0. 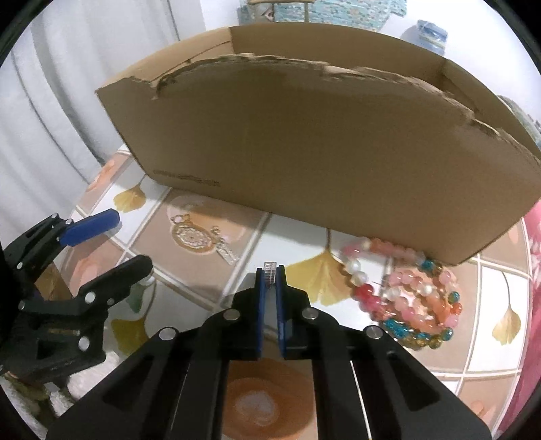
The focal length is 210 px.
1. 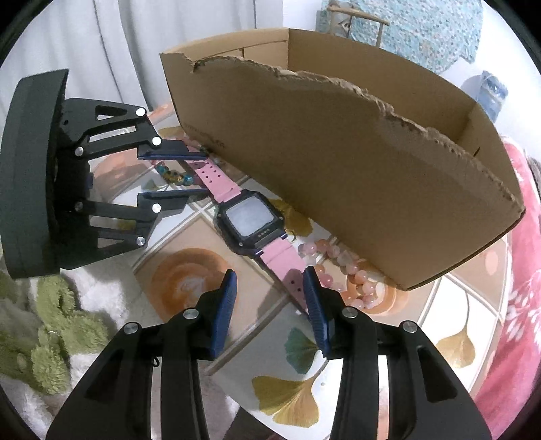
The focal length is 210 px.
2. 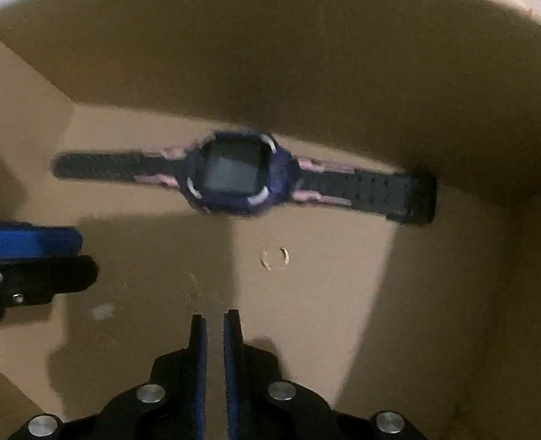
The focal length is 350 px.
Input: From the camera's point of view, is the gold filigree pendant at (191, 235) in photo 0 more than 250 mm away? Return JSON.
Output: {"answer": false}
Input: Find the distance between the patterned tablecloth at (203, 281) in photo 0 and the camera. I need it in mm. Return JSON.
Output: {"answer_mm": 131}
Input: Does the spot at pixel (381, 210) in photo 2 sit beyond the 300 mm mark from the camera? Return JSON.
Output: {"answer": false}
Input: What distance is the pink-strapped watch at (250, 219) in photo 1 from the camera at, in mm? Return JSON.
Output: {"answer_mm": 152}
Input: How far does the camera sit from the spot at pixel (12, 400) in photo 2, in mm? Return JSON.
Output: {"answer_mm": 167}
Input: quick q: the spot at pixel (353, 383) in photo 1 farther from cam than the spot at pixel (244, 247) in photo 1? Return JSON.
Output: {"answer": false}
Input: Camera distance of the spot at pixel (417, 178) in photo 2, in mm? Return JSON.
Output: {"answer_mm": 156}
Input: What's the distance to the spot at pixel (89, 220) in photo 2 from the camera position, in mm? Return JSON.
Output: {"answer_mm": 194}
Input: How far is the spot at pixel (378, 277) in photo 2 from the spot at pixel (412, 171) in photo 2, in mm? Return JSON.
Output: {"answer_mm": 54}
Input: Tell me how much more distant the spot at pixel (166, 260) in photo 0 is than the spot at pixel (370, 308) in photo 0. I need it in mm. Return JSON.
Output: {"answer_mm": 29}
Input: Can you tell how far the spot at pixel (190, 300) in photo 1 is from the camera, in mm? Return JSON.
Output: {"answer_mm": 136}
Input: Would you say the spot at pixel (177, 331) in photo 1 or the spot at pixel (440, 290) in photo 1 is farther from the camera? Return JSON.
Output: {"answer": "spot at pixel (440, 290) in photo 1"}
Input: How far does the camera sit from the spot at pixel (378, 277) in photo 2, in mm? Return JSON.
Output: {"answer_mm": 155}
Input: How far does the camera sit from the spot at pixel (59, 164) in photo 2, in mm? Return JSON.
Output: {"answer_mm": 208}
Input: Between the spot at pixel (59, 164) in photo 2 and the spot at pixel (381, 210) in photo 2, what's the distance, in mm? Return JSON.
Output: {"answer_mm": 209}
